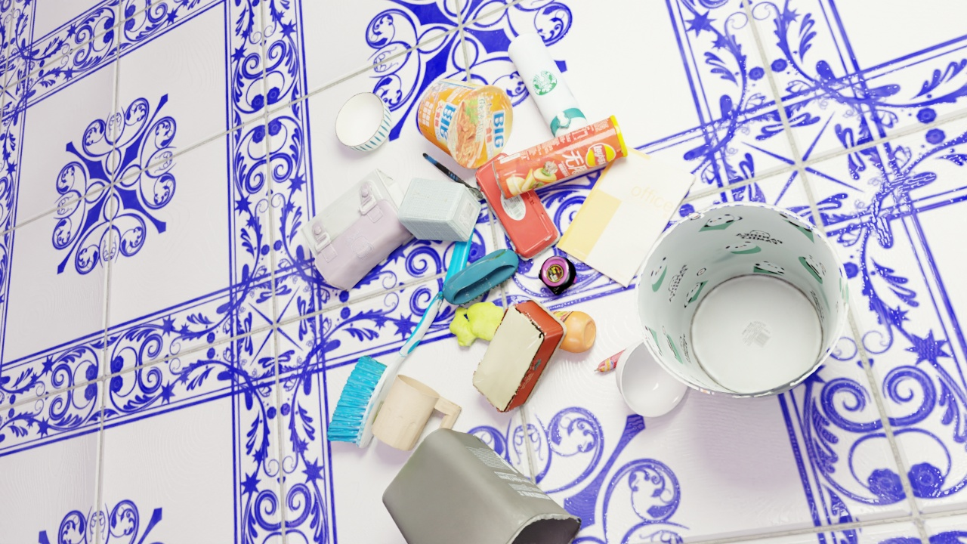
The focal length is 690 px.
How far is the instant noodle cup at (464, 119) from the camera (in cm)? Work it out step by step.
Opposite edges: (416, 120), (512, 120)
Actual span across the line of sight ≈ 17.2 cm
Apparent span = 512 - 416 = 96 px
Distance from the camera = focal length · actual span / apparent span = 690 · 17.2 / 96 = 123.6 cm
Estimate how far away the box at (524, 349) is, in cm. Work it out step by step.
Opposite edges: (545, 308), (489, 403)
Actual span across the line of sight ≈ 17.2 cm
Apparent span = √((545 - 489)² + (403 - 308)²) = 110 px
Distance from the camera = focal length · actual span / apparent span = 690 · 17.2 / 110 = 107.9 cm
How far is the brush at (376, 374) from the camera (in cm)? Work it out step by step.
Opposite edges: (441, 291), (358, 446)
Actual span across the line of sight ≈ 31.3 cm
Apparent span = √((441 - 358)² + (446 - 291)²) = 176 px
Distance from the camera = focal length · actual span / apparent span = 690 · 31.3 / 176 = 122.7 cm
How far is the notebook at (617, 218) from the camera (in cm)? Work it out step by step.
Opposite edges: (661, 159), (592, 268)
Actual span across the line of sight ≈ 21.0 cm
Apparent span = √((661 - 592)² + (268 - 159)²) = 129 px
Distance from the camera = focal length · actual span / apparent span = 690 · 21.0 / 129 = 112.3 cm
